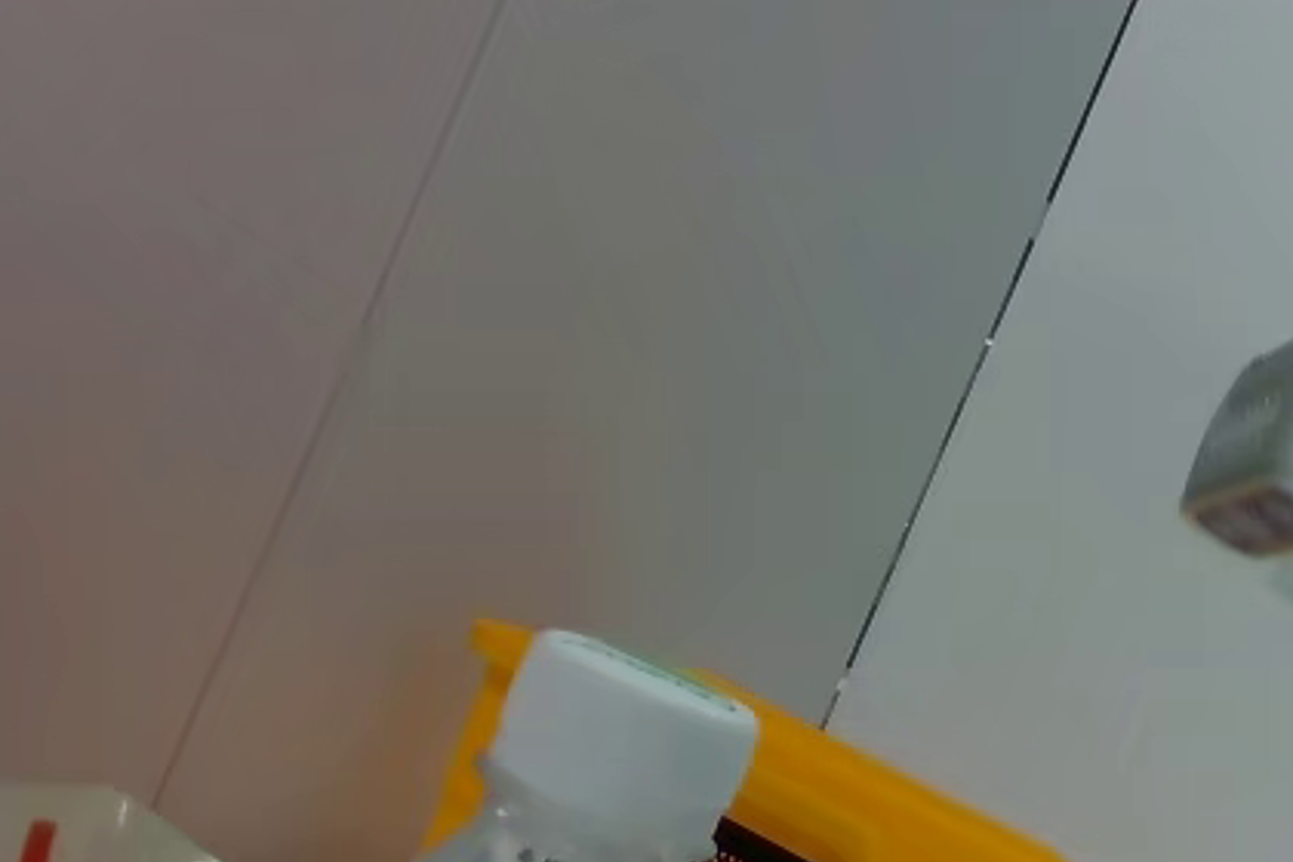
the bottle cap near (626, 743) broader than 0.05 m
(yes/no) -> no
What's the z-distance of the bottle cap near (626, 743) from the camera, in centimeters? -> 22.5
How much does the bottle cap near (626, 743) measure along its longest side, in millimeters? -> 30
